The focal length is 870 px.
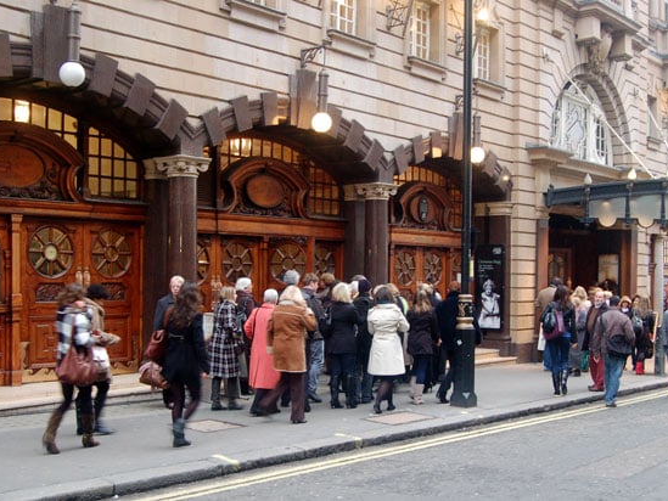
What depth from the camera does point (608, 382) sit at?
14072 millimetres

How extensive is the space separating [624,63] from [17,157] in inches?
709

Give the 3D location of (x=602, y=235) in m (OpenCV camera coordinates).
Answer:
(7.82, -0.44, 25.10)

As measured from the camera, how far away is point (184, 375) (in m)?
9.22

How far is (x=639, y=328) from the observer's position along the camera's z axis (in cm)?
1761

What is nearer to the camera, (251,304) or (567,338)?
(251,304)

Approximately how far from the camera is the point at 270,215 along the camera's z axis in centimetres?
1566

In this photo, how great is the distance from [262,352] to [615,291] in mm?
16063

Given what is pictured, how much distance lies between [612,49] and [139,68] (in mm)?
15441

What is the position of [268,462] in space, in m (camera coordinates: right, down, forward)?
(-0.69, 2.24, 9.13)

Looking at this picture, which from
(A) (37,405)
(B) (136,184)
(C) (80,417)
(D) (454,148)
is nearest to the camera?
(C) (80,417)

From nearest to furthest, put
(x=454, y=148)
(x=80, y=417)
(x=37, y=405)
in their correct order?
(x=80, y=417), (x=37, y=405), (x=454, y=148)

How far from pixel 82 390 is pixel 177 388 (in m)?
0.99

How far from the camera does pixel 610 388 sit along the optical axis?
46.0 ft

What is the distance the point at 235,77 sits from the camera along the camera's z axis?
13.7m

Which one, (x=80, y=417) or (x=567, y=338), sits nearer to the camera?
(x=80, y=417)

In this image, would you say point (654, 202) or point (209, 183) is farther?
point (654, 202)

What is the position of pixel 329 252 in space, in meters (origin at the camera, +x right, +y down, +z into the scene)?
(-0.10, 0.04, 17.11)

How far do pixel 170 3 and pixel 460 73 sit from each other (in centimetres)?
795

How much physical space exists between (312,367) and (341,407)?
28.5 inches

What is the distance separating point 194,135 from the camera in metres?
12.9

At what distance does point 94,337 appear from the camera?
9.45m

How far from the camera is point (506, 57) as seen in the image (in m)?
20.2
